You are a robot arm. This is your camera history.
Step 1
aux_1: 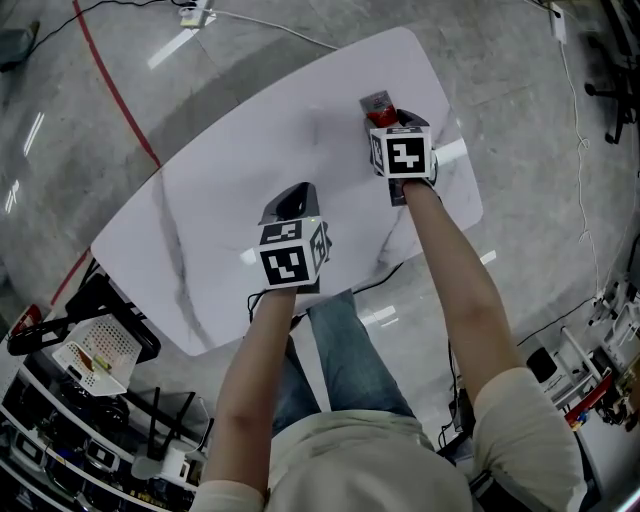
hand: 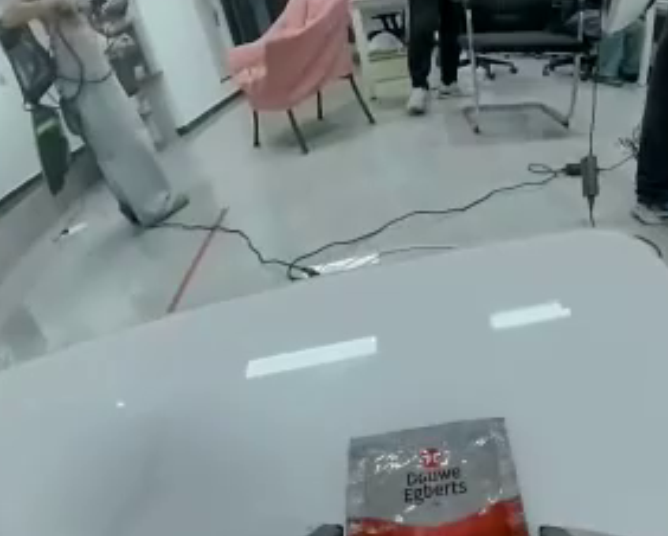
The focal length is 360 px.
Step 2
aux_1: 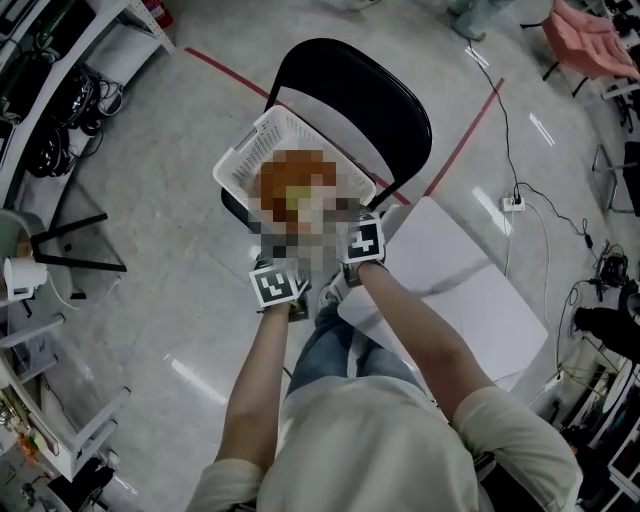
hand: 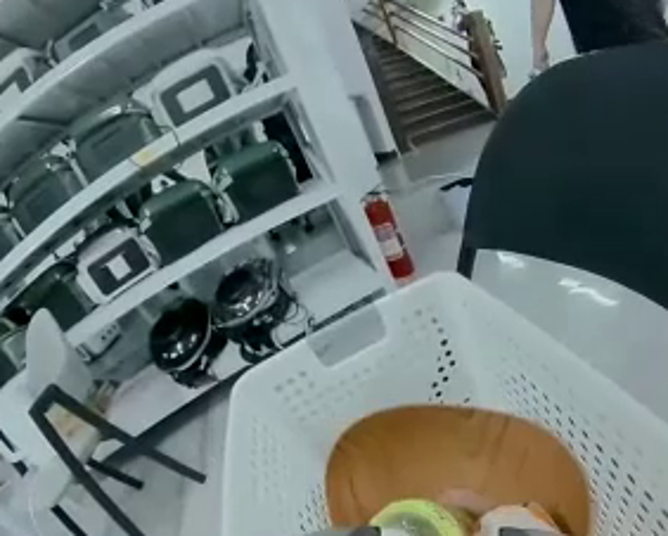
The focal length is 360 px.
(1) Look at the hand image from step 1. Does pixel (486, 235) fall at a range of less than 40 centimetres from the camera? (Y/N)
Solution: N
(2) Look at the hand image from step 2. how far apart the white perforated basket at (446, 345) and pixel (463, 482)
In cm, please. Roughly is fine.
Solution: ~15 centimetres
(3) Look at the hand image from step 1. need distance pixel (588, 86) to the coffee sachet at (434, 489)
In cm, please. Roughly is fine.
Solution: ~311 centimetres
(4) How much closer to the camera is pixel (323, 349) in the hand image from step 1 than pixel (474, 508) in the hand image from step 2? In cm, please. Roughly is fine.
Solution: 11 centimetres
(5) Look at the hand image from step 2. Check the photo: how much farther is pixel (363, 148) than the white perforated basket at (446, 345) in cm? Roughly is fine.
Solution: ~139 centimetres
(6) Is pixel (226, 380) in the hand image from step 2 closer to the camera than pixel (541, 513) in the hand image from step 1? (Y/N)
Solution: N
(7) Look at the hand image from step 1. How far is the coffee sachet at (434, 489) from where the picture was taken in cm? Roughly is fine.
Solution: ~10 centimetres
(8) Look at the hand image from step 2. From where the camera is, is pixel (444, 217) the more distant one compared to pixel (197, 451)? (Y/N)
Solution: Y
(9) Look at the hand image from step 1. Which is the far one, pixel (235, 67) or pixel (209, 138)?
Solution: pixel (209, 138)
